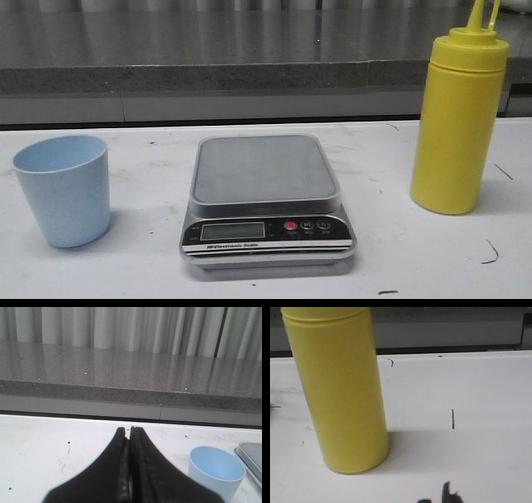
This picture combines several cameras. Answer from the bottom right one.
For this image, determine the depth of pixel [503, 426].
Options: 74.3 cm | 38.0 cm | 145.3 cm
38.0 cm

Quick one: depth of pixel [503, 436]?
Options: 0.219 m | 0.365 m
0.365 m

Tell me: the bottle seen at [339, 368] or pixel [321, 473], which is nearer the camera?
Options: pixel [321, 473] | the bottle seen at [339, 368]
the bottle seen at [339, 368]

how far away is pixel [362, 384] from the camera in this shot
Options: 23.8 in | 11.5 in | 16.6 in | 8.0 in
11.5 in

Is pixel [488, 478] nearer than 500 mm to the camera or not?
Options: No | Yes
Yes

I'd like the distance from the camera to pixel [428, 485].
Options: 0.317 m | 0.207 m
0.317 m

